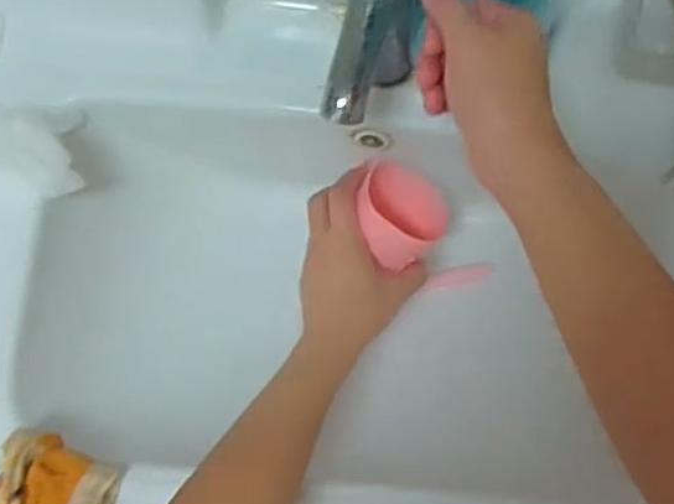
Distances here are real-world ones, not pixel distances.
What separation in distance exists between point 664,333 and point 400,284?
260 millimetres

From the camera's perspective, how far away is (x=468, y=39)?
354 millimetres

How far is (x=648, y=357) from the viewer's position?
1.015ft

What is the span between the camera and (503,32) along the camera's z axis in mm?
357

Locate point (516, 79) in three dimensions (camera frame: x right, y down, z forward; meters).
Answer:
(0.090, -0.082, 0.344)

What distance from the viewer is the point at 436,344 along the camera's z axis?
61.4cm

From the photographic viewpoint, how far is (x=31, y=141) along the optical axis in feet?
1.888

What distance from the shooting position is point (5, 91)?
0.617 m

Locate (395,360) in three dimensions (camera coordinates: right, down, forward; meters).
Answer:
(0.057, 0.098, 0.617)

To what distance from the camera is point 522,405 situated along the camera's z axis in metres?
0.590

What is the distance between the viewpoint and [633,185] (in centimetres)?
56.8

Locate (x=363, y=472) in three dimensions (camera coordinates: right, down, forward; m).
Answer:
(0.028, 0.190, 0.596)

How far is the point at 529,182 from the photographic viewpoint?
1.130ft
